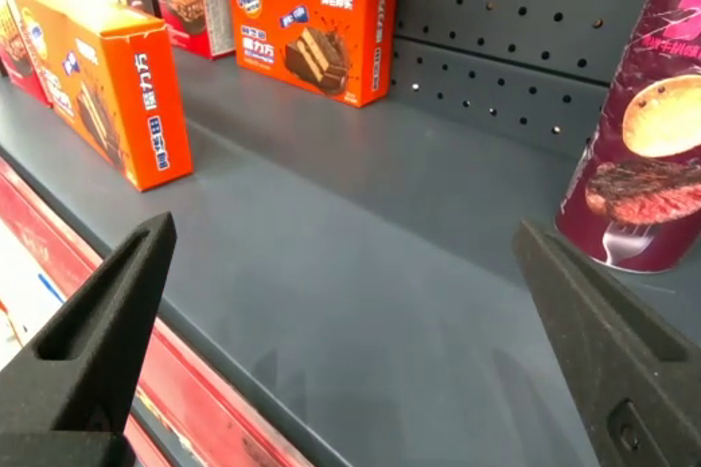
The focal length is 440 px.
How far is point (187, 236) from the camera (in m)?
0.267
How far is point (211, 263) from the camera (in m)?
0.249
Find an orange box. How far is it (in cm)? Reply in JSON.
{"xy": [315, 42], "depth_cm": 44.8}
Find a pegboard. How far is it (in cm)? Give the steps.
Position in the image: (537, 106)
Edge pixels: (483, 129), (501, 63)
Apparent span = √((501 - 483)² + (129 - 63)²) = 68 px
True span ≈ 5.8 cm
Depth = focal length × true span / apparent span = 440 × 5.8 / 68 = 37.5 cm
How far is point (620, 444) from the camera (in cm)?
8.0
